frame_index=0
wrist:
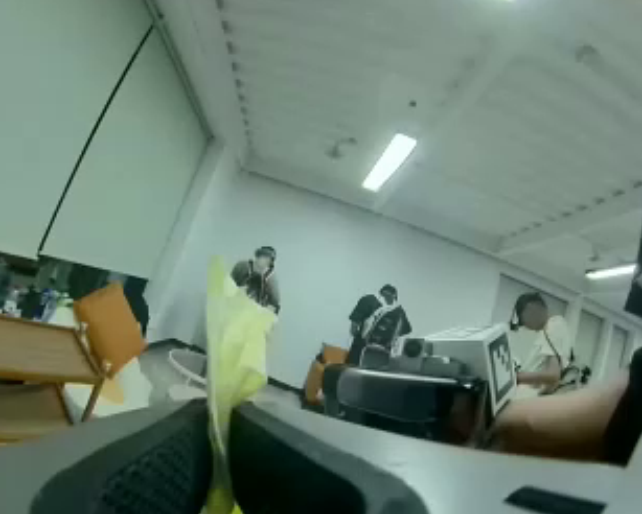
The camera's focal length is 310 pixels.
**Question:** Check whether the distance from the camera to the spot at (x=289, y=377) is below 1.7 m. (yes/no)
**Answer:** No

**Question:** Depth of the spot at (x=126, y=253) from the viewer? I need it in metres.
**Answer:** About 2.34 m

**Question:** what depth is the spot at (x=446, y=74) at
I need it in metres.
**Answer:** About 2.17 m

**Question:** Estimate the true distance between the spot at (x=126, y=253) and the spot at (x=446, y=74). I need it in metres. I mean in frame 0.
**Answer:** About 2.90 m

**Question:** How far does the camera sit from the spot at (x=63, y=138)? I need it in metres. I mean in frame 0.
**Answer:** About 1.24 m

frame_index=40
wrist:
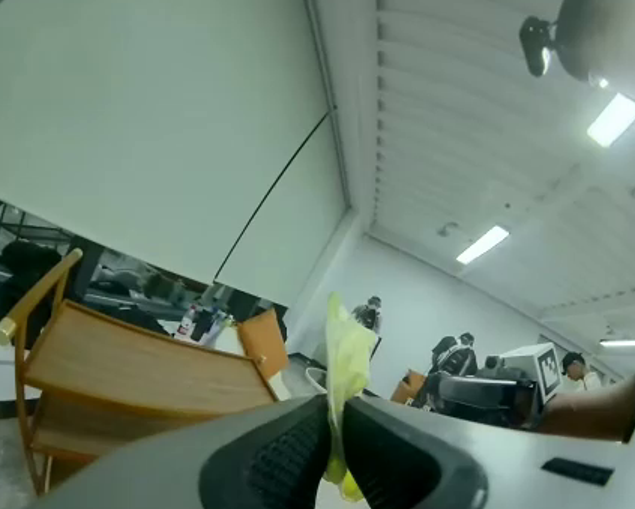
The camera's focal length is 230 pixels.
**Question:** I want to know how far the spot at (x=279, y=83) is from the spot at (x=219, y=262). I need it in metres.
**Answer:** About 1.26 m

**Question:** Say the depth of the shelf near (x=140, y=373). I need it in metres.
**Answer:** About 0.41 m

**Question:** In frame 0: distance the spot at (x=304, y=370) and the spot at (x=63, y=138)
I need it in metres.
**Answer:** About 3.74 m

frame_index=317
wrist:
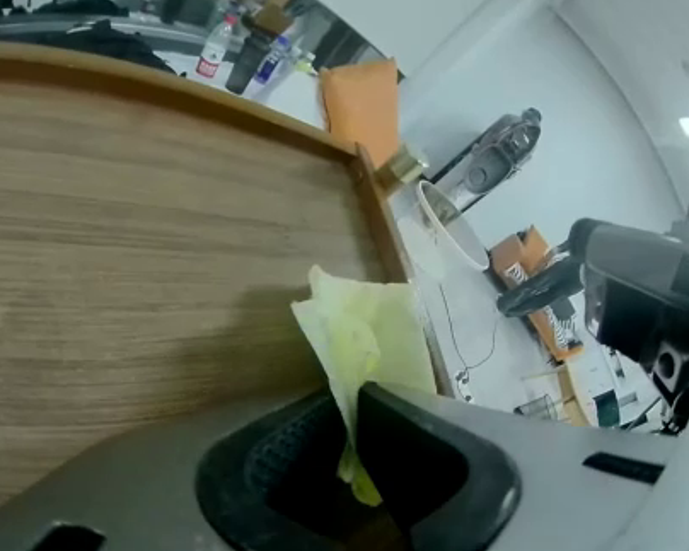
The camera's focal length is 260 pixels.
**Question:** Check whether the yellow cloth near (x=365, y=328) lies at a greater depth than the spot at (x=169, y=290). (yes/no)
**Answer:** Yes

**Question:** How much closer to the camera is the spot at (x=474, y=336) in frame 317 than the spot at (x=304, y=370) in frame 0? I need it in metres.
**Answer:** 2.18 m

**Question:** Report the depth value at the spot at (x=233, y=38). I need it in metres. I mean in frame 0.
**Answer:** About 2.23 m

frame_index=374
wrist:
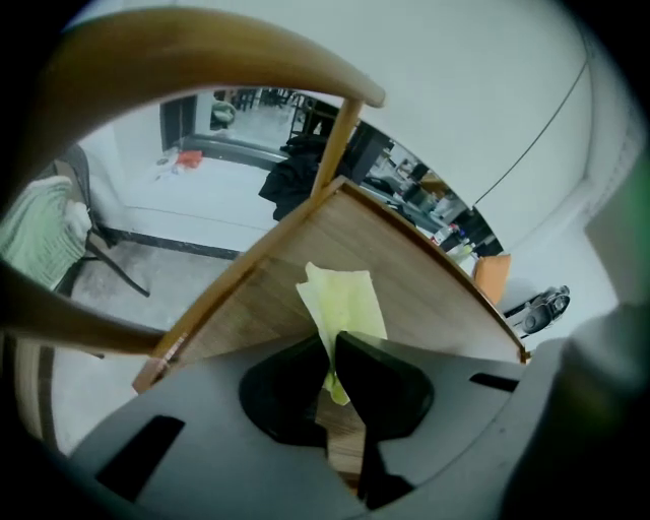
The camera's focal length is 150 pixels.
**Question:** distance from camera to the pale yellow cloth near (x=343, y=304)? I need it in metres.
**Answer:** About 0.11 m

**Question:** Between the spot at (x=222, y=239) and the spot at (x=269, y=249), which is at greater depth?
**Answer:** The spot at (x=222, y=239)

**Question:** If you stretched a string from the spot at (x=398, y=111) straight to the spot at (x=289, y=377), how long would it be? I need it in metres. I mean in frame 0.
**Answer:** About 3.28 m

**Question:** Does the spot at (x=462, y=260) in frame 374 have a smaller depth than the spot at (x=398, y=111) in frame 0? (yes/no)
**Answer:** Yes

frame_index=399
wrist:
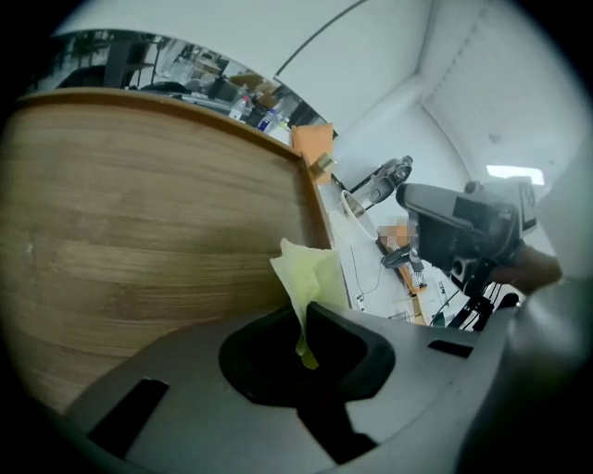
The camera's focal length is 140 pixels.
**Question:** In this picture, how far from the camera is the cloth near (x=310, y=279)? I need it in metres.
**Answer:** About 0.11 m

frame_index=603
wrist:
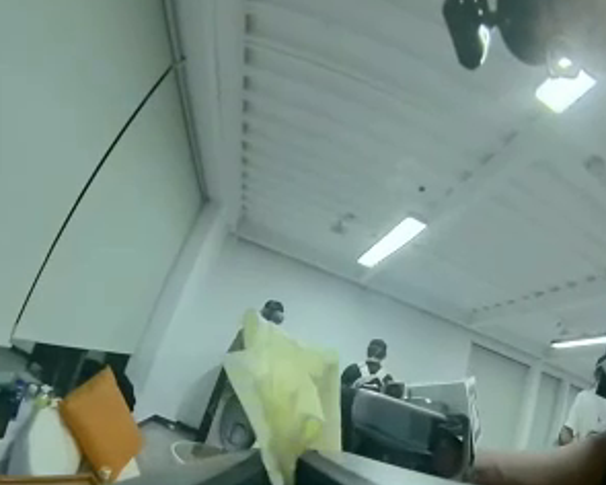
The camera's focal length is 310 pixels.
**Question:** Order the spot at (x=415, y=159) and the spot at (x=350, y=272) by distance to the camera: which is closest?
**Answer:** The spot at (x=415, y=159)

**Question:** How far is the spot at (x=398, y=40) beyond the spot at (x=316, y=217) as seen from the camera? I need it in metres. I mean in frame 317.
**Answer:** About 1.11 m

